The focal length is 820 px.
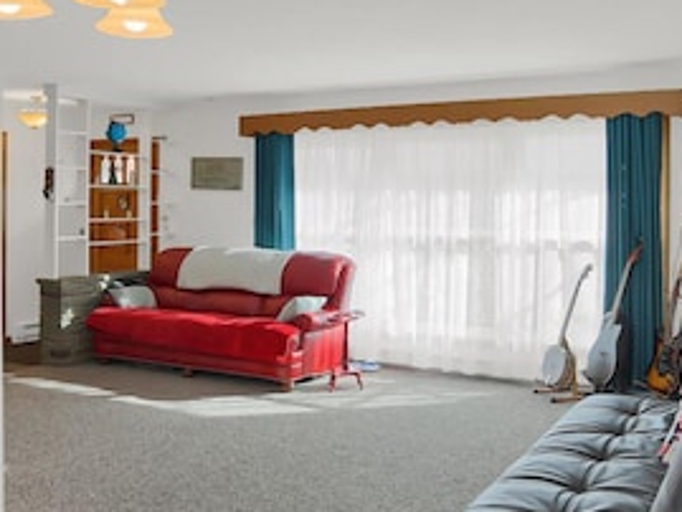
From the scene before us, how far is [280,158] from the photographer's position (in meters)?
7.35

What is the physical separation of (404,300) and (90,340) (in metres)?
2.70

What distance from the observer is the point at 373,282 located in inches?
275

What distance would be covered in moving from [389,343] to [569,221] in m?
1.83

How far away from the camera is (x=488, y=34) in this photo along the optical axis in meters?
4.48

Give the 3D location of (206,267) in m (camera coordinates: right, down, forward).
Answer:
(-1.16, 0.08, 7.15)

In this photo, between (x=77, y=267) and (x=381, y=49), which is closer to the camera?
(x=381, y=49)

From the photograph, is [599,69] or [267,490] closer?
[267,490]

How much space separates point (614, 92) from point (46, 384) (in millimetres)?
4664

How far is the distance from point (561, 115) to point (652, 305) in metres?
1.51

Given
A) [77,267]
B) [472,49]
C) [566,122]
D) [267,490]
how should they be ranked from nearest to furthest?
1. [267,490]
2. [472,49]
3. [566,122]
4. [77,267]

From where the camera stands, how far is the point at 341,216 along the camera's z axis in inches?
282

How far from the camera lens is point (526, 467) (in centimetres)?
281

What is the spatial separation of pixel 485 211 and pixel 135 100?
3502 mm

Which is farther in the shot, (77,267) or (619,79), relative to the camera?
(77,267)

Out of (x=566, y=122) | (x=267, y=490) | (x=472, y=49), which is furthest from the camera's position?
(x=566, y=122)

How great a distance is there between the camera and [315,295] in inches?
262

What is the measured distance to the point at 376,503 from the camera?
3.76 metres

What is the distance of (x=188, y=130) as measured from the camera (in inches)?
312

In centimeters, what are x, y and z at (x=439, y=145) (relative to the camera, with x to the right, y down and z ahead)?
(81, -90, 659)

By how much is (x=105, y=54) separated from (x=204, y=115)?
242 cm

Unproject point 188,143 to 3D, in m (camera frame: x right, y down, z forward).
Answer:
(-1.47, -1.11, 7.94)

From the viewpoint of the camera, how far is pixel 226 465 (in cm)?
430
